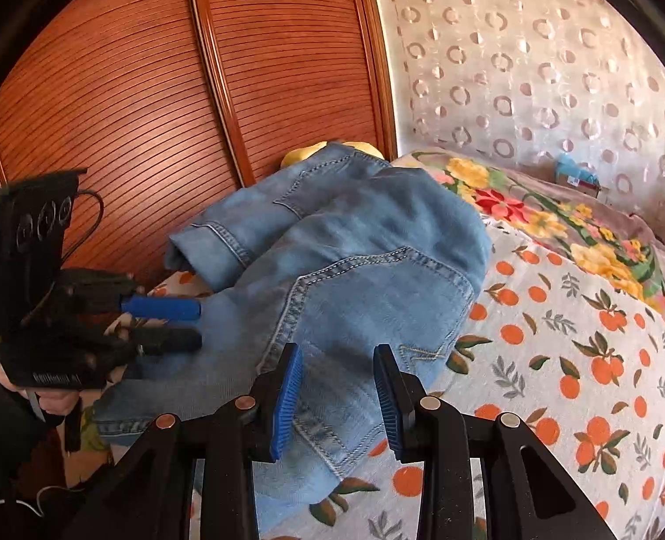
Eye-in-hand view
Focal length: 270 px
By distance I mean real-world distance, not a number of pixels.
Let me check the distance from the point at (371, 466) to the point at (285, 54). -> 100 cm.
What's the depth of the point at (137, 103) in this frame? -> 47 cm.
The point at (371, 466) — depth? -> 14 cm.
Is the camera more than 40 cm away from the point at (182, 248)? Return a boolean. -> False
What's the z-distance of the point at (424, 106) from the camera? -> 170 cm.
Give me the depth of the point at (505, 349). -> 19 cm.
